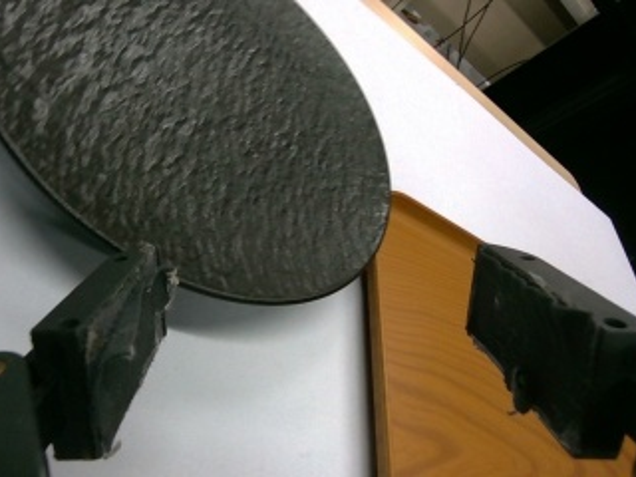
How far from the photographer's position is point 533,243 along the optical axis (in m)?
0.462

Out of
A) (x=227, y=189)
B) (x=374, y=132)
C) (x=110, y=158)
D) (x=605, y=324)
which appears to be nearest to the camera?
(x=605, y=324)

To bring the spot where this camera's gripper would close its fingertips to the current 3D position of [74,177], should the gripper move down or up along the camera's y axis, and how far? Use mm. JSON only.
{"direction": "up", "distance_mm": 28}

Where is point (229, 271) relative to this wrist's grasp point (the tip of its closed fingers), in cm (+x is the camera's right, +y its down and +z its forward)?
(-3.4, 0.5, 4.8)

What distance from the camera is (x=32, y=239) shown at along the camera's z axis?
0.132 m

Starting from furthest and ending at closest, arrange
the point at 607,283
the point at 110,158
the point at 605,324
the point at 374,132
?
the point at 607,283 > the point at 374,132 > the point at 110,158 > the point at 605,324

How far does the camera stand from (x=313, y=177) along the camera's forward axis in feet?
0.733

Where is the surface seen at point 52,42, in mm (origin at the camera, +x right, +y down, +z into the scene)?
(-101, -75, 155)

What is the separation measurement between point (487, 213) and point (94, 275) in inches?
15.33

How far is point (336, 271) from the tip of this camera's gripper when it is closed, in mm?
82

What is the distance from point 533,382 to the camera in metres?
0.080

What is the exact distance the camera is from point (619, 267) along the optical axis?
0.684 meters

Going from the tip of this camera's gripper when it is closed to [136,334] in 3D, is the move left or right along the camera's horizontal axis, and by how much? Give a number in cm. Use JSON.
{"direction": "left", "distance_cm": 3.5}

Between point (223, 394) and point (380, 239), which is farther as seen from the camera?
point (380, 239)

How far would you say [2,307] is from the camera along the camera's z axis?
120 millimetres

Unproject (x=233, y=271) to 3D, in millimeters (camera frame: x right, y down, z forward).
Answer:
(-33, 13, 163)

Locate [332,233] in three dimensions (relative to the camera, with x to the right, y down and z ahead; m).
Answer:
(0.007, -0.002, 0.208)

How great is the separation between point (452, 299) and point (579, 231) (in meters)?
0.408

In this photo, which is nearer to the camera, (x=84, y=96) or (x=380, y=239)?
(x=84, y=96)

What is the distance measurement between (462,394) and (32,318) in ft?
0.745

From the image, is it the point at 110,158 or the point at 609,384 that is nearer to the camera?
the point at 609,384

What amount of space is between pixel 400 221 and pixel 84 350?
0.247 m

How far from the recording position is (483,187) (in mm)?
434

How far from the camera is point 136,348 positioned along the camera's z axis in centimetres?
7.8

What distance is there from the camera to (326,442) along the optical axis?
0.596 feet

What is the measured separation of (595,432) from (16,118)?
0.547ft

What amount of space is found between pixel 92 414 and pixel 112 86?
145 millimetres
